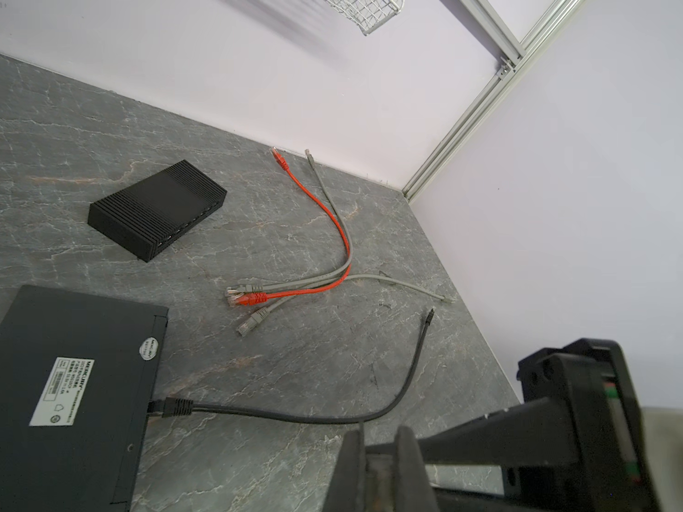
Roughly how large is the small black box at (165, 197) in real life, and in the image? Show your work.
Real size ≈ 13.8 cm
Opposite edges: (111, 239), (200, 171)
Size in pixels = √((200 − 111)² + (239 − 171)²) = 112 px
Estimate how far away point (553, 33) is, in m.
0.68
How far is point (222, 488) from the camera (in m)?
0.27
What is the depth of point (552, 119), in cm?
67.9
